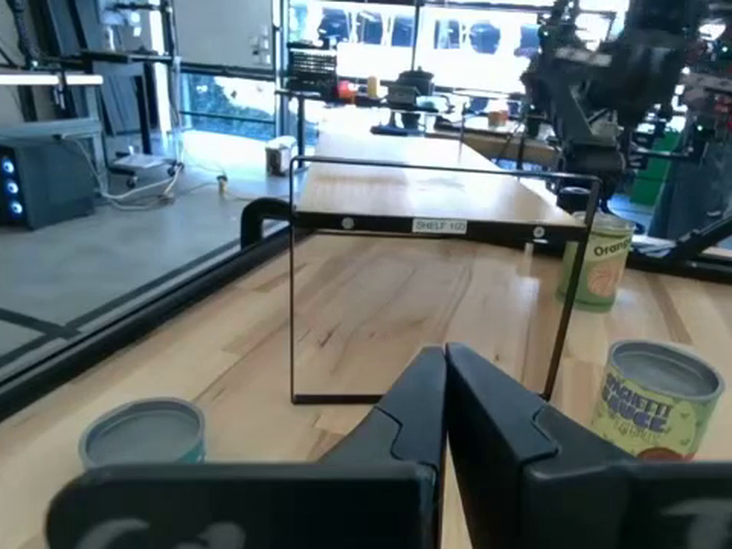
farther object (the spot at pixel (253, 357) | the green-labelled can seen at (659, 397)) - The spot at pixel (253, 357)
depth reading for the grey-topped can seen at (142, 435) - 0.3 m
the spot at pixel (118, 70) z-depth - 3.8 m
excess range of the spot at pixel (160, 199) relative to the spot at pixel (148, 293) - 1.4 m
